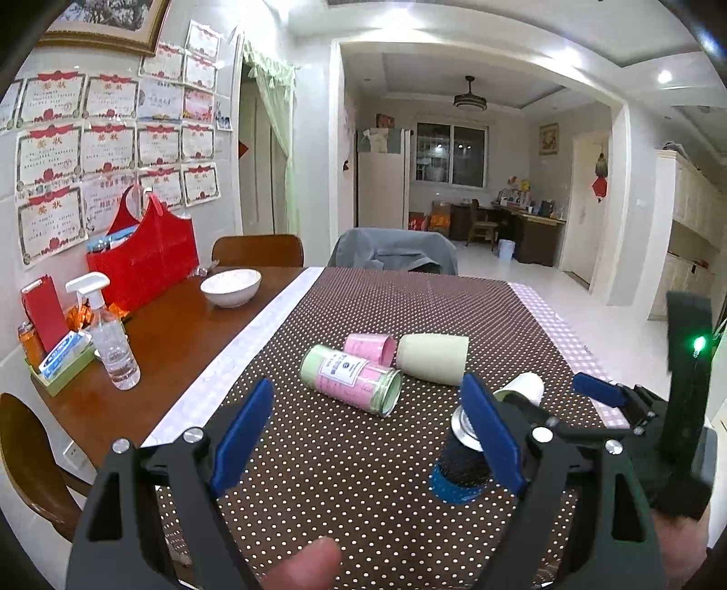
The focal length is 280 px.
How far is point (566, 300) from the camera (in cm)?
249.0
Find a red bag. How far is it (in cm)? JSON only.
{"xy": [157, 257], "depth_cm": 70.7}
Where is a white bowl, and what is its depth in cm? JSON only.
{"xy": [231, 293], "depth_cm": 61.8}
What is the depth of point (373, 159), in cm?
351.5
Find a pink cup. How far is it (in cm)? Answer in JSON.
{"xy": [375, 347], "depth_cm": 43.0}
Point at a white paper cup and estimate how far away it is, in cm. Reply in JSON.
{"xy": [430, 357], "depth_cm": 39.8}
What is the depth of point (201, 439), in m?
0.071
